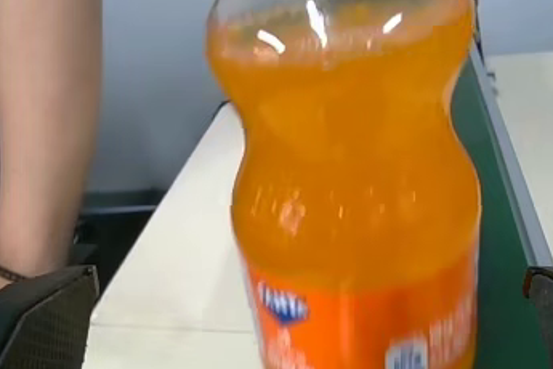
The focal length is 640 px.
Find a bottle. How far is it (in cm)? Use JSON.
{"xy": [340, 31], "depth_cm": 13.0}
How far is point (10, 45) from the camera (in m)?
0.460
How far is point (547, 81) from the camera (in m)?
0.534
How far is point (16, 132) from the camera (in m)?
0.478
